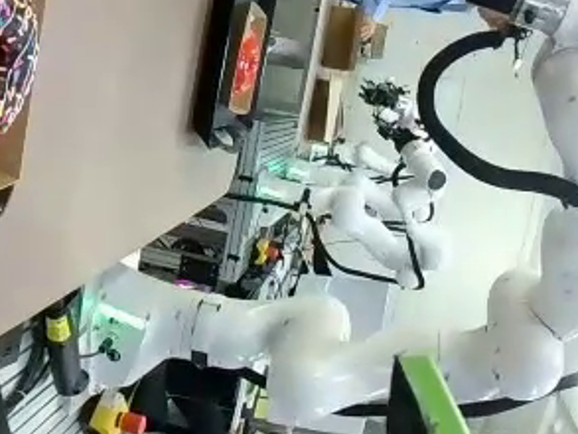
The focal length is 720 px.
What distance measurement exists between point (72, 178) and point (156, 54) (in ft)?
0.668

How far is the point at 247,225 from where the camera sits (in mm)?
2625

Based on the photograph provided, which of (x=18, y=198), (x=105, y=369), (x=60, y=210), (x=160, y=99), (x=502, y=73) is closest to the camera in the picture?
(x=18, y=198)

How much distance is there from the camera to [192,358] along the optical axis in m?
1.102

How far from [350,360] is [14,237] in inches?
25.76

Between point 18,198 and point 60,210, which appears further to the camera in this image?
point 60,210

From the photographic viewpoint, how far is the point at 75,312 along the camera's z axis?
939 millimetres

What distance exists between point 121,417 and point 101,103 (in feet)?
2.437

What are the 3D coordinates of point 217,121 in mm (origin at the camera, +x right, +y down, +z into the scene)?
(-96, -130, 962)

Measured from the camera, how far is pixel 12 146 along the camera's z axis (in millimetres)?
388

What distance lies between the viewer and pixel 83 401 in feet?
3.736

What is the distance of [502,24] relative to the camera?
0.726 m

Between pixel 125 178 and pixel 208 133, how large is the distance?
22.4cm

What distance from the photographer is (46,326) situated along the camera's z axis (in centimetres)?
88.2

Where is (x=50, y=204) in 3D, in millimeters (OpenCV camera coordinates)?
(-187, -8, 540)

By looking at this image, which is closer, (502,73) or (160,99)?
(160,99)

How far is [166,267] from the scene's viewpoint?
273.0 cm

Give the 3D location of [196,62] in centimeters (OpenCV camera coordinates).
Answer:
(-11.3, -19.0, 86.0)

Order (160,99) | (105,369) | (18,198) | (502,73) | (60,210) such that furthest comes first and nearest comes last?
(502,73) > (105,369) > (160,99) > (60,210) > (18,198)

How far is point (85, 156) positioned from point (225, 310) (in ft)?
1.856

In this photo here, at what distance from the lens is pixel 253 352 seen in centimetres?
110.6

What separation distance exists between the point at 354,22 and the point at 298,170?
29.07 inches

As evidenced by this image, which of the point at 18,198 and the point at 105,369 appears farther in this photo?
the point at 105,369
